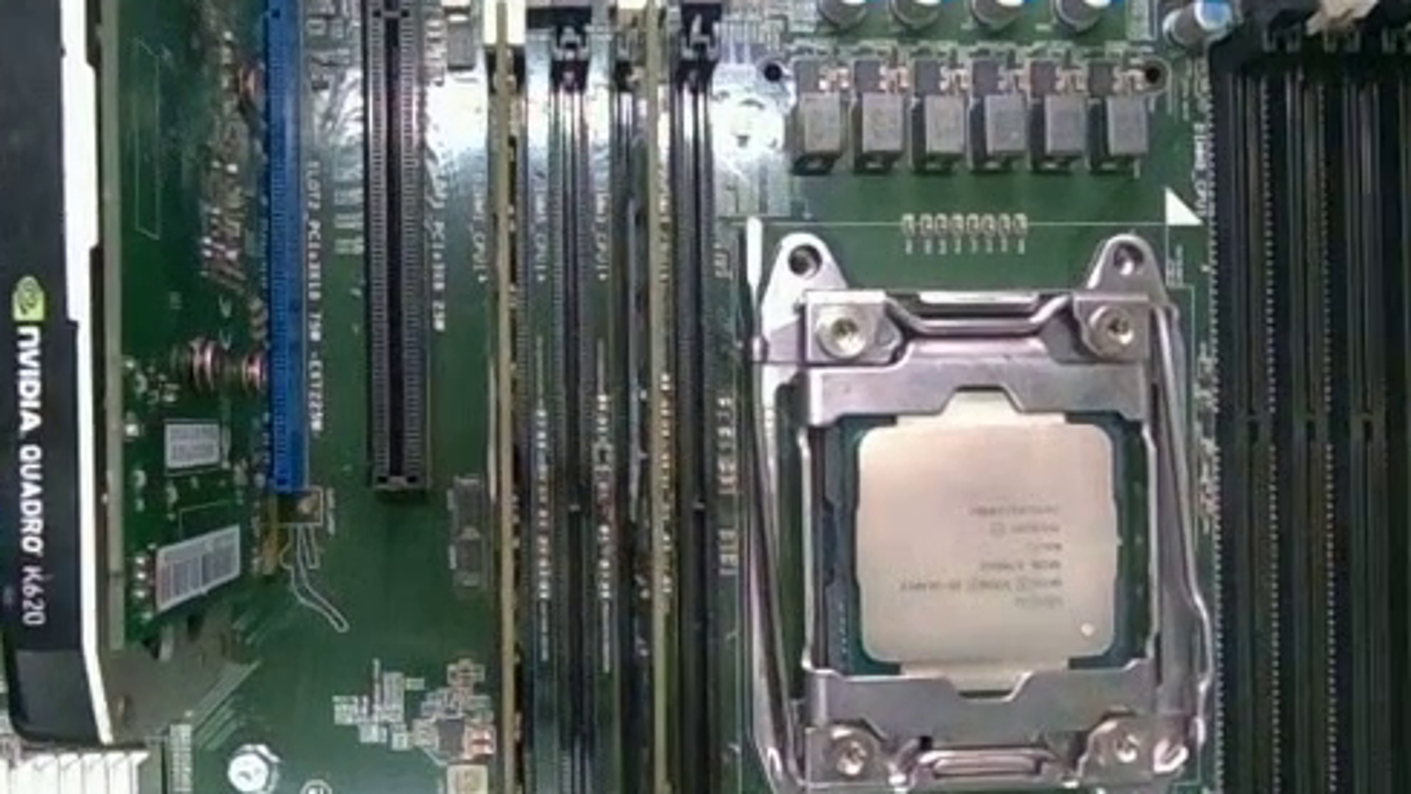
<question>Grasp planning: width of the processor?</question>
<answer>4.4 centimetres wide.</answer>
<question>Guess how far the processor is from the lens.</question>
<answer>I'd estimate 18.7 centimetres.</answer>
